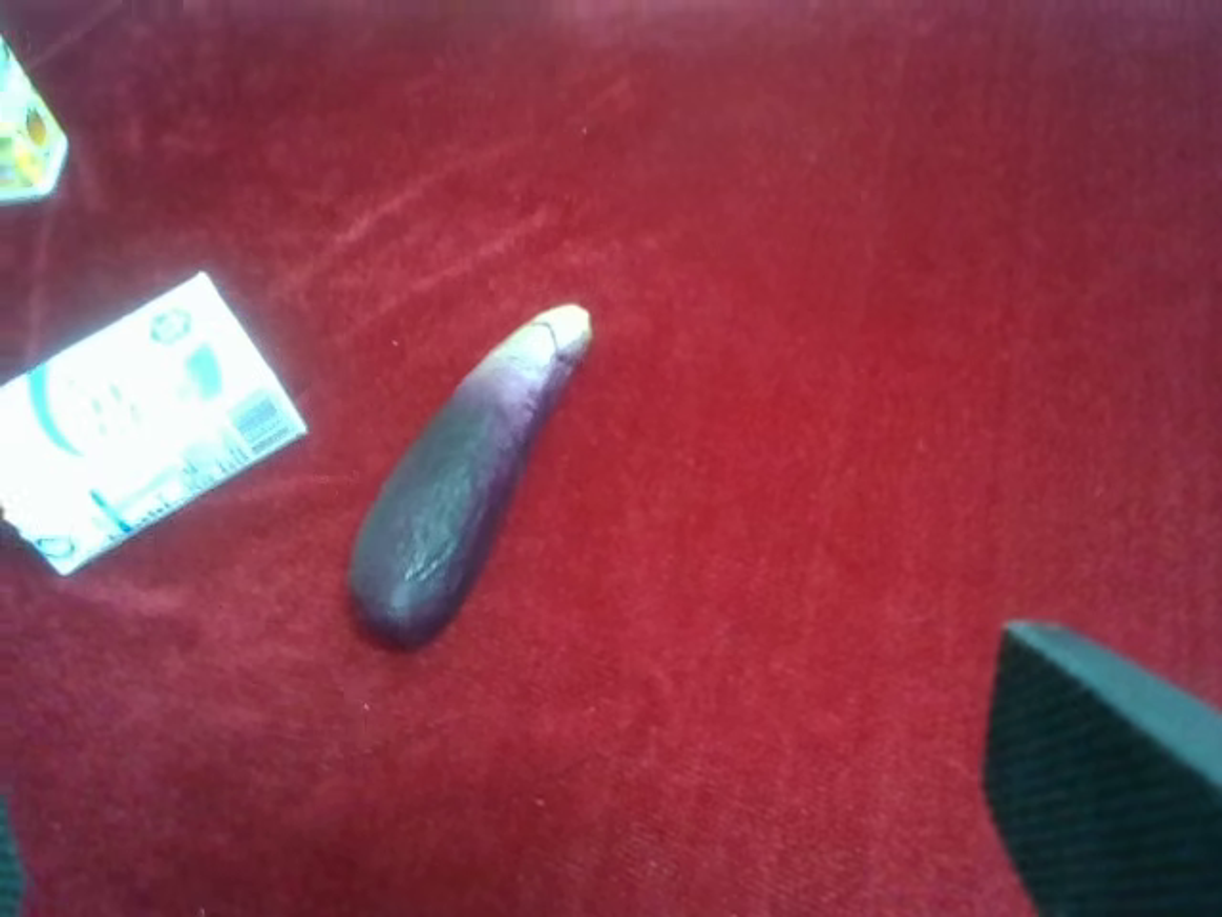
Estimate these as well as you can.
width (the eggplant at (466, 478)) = 4 centimetres
